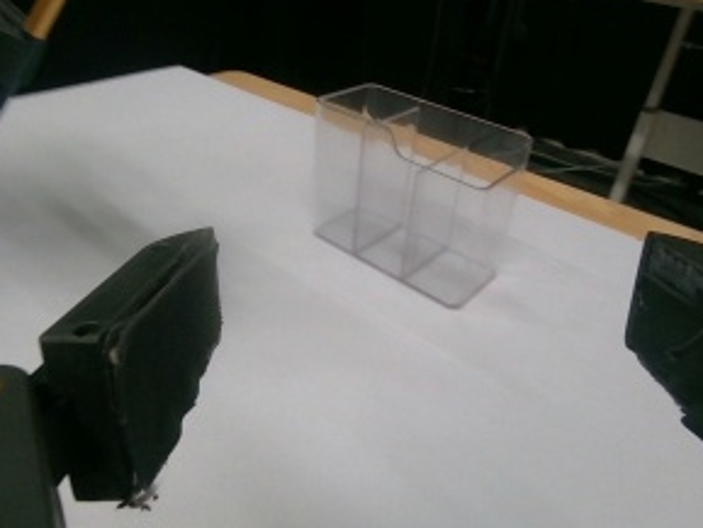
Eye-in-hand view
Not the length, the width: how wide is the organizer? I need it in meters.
about 0.132 meters

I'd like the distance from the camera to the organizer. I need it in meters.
about 0.319 meters

